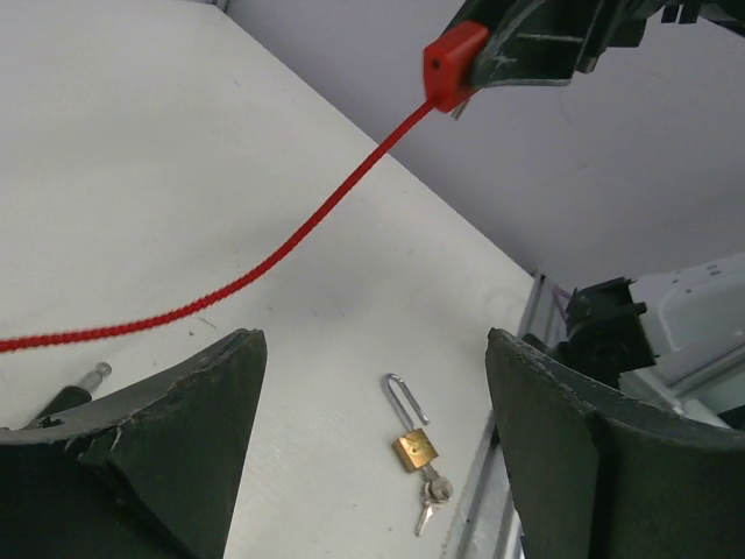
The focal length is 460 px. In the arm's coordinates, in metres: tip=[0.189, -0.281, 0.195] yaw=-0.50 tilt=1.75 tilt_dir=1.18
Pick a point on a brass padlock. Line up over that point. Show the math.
Brass padlock: at (414, 451)
Spot straight below the gripper: (209, 537)
Error right in the picture ≈ 0.131 m
Error up in the picture ≈ 0.088 m
Picture right, in the arm's axes = (cos(yaw), sin(yaw)) = (cos(-0.50), sin(-0.50)) = (0.878, -0.479)
Picture up, in the arm's axes = (-sin(yaw), cos(yaw)) = (0.479, 0.878)
Move = error right × picture right + error up × picture up = 0.131 × (0.878, -0.479) + 0.088 × (0.479, 0.878) = (0.157, 0.015) m
Target = tip + move = (0.189, -0.281) + (0.157, 0.015) = (0.346, -0.266) m
Length of the move = √(0.157² + 0.015²) = 0.158 m
Lined up before moving (within 0.02 m)? 0.158 ≥ 0.02, so no
